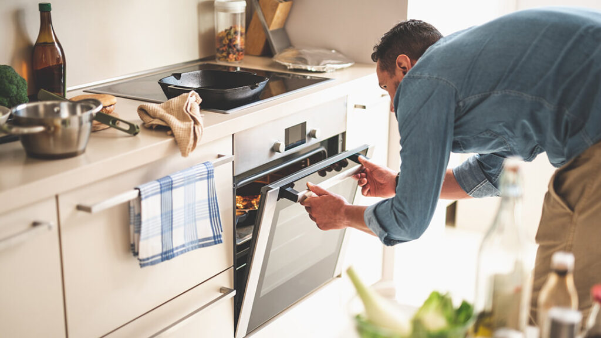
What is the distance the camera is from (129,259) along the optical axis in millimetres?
1366

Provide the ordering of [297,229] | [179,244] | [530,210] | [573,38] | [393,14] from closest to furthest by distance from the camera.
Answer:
[573,38]
[179,244]
[297,229]
[393,14]
[530,210]

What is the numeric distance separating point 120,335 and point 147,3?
1.15 m

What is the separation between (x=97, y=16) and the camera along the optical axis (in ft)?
6.20

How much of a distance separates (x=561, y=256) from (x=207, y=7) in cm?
188

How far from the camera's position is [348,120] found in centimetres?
208

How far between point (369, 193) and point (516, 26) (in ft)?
2.49

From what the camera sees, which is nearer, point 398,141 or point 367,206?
point 367,206

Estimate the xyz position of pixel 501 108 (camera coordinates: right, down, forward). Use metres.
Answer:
(0.41, -0.12, 1.26)

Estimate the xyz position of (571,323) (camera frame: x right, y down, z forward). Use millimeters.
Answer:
(280, 159, 640)

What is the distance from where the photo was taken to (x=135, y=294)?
55.2 inches

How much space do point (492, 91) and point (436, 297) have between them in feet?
2.01

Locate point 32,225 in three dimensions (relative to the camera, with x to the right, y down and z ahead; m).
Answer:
(-0.49, 0.10, 1.13)

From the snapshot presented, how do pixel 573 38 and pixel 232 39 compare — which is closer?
pixel 573 38

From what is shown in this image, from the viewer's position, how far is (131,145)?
4.33ft

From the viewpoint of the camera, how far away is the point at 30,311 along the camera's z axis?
3.85 feet

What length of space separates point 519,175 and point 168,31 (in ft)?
5.59

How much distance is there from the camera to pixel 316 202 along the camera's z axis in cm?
161

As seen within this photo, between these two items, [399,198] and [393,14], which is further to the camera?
[393,14]

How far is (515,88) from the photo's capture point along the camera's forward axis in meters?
1.23

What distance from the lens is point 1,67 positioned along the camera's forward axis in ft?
4.75

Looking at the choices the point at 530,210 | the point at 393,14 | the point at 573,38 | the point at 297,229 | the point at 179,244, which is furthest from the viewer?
the point at 530,210

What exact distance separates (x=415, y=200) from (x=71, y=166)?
0.68 m
